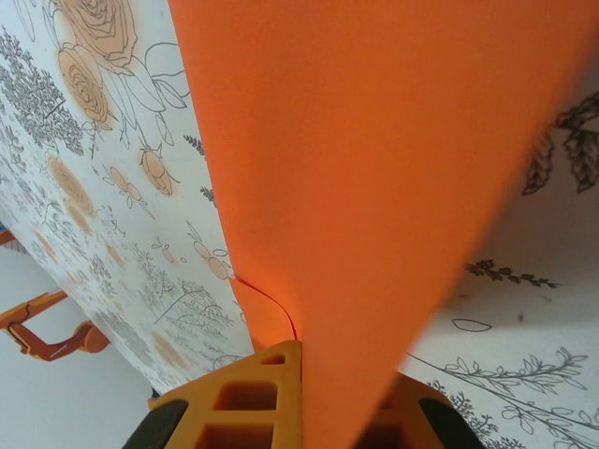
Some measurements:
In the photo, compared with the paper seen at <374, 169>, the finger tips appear lower.
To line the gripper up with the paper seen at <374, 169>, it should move 13 mm to the right and 50 mm up.
